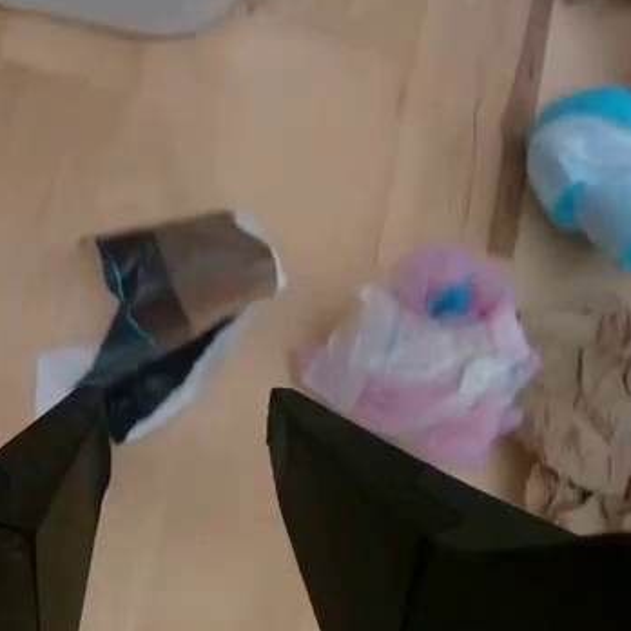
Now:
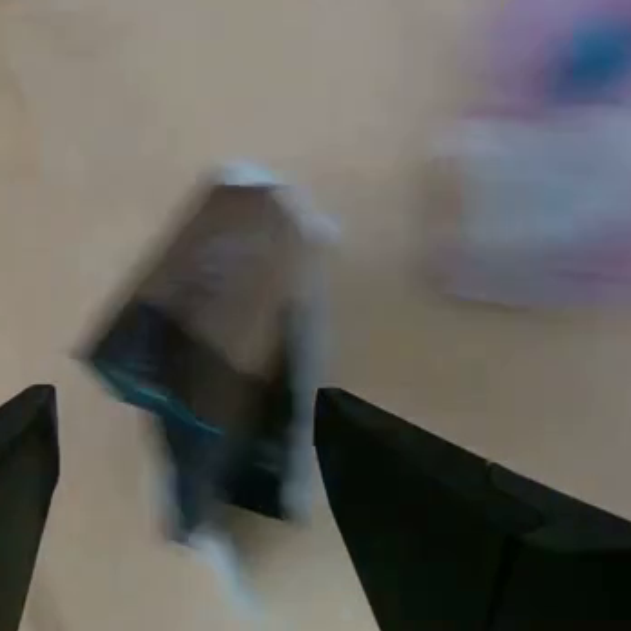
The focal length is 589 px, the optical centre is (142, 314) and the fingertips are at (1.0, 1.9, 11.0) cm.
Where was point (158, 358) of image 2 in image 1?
[141, 277]
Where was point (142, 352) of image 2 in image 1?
[135, 271]
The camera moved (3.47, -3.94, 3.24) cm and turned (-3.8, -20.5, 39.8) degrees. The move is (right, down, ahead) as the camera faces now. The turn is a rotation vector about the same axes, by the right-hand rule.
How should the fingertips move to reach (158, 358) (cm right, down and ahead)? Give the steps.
Match in image 1: (141, 277)
Lens distortion: small
With the camera's turn undone = (141, 277) rotated by (3.8, 20.5, -39.8) degrees = (304, 173)
Disparity in y = 173 - 358 = -185 px
Pixels from centre = 173 - 314 = -141 px
Depth = (focal length * move down - pixels from centre * move ahead) / disparity = (589 * (-3.94) - (-141) * 3.24) / (-185) = (-2320.66 - (-456.84)) / (-185) = -1863.82 / (-185) = 10.1 cm
Right of the camera = (x - centre x) * depth / focal length = (158 - 142) * 10.1 / 589 = 0.3 cm
Down from the camera = (y - centre y) * depth / focal length = (358 - 314) * 10.1 / 589 = 0.8 cm
From the fingertips = (right, down, depth) - fingertips = (0.3, 0.8, 10.1) - (1.0, 1.9, 11.0) = (-0.7, -1.1, -0.9) cm
Between the fingers? maybe
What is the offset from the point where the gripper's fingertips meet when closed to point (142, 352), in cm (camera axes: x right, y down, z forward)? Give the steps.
Match in image 1: (135, 271)
Lens distortion: small
With the camera's turn undone = (135, 271) rotated by (3.8, 20.5, -39.8) degrees = (295, 173)
Disparity in y = 173 - 352 = -179 px
Pixels from centre = 173 - 314 = -141 px
Depth = (focal length * move down - pixels from centre * move ahead) / disparity = (589 * (-3.94) - (-141) * 3.24) / (-179) = (-2320.66 - (-456.84)) / (-179) = -1863.82 / (-179) = 10.4 cm
Right of the camera = (x - centre x) * depth / focal length = (142 - 142) * 10.4 / 589 = 0.0 cm
Down from the camera = (y - centre y) * depth / focal length = (352 - 314) * 10.4 / 589 = 0.7 cm
From the fingertips = (right, down, depth) - fingertips = (0.0, 0.7, 10.4) - (1.0, 1.9, 11.0) = (-1.0, -1.2, -0.6) cm
Between the fingers? maybe
